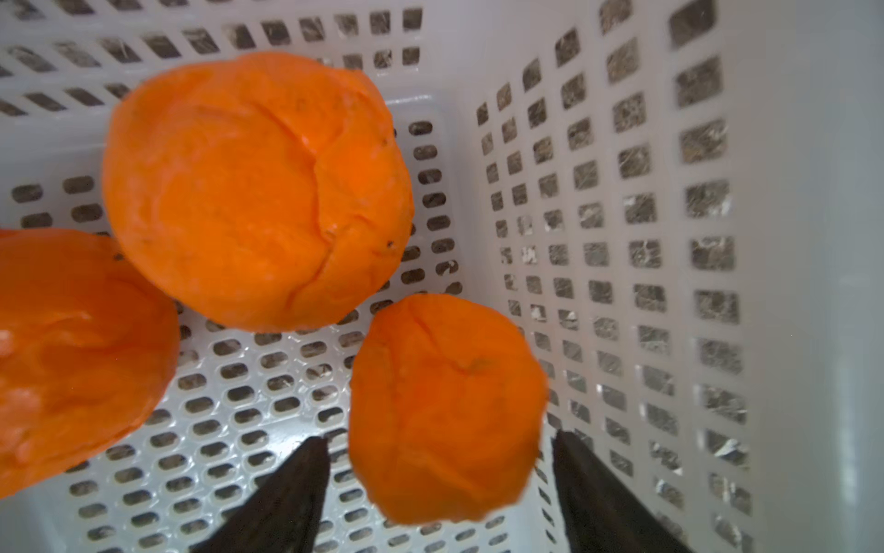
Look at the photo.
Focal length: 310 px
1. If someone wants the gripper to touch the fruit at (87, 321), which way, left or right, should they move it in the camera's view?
left
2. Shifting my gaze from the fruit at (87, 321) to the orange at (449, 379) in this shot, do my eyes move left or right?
right
